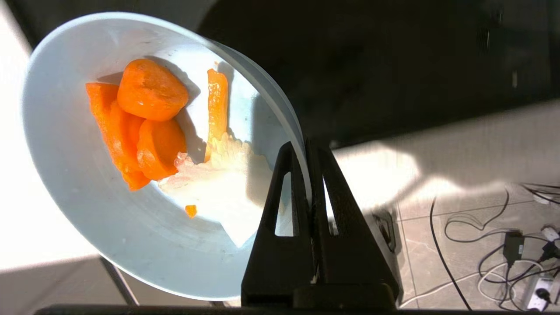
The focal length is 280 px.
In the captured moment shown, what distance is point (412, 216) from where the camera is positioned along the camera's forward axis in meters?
1.14

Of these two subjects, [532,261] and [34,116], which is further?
[532,261]

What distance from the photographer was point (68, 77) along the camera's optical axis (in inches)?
6.40

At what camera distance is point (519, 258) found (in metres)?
1.09

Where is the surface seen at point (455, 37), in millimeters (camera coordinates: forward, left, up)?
(181, -112, 78)

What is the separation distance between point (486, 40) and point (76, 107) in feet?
0.87

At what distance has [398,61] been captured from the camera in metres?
0.19

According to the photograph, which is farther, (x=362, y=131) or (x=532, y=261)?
(x=532, y=261)

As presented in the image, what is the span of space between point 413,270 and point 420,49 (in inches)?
50.85

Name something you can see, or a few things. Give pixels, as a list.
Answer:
- scraps (144,123)

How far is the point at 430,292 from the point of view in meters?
1.26

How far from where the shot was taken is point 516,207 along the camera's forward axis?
3.454 ft

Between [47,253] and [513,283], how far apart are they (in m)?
1.56

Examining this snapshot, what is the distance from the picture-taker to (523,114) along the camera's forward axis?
0.19m

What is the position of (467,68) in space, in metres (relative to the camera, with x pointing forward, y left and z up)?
(0.185, -0.123, 0.059)

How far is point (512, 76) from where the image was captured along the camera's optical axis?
181 mm

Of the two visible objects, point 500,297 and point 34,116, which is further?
point 500,297

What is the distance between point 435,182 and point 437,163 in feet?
0.05
